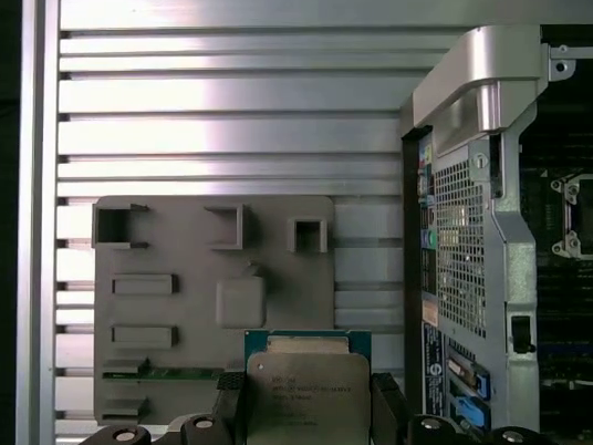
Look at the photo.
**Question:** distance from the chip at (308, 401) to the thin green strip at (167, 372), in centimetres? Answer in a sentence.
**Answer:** Between the chip at (308, 401) and the thin green strip at (167, 372), the distance is 26.9 cm.

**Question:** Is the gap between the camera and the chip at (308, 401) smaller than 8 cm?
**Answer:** nope

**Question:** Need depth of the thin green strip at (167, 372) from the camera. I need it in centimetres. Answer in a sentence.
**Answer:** Relative to the camera, the thin green strip at (167, 372) sits at a depth of 38.3 cm.

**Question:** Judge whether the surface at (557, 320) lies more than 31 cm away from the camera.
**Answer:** yep

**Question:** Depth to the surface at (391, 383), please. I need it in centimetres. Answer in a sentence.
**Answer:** The surface at (391, 383) lies at roughly 14.7 cm from the camera.

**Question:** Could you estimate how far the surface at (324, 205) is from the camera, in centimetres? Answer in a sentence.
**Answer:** The camera sees the surface at (324, 205) at a depth of 40.3 cm.

